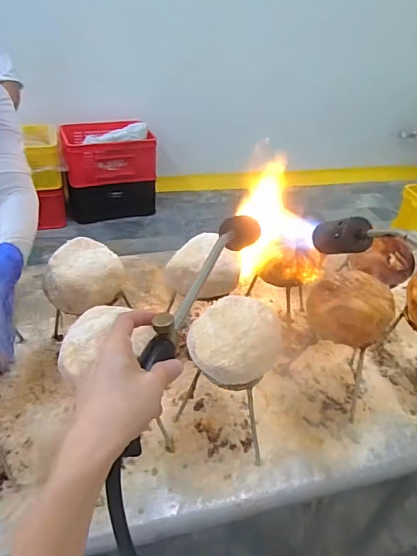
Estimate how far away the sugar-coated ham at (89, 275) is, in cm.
73.0
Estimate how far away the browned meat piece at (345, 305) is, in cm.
68.1
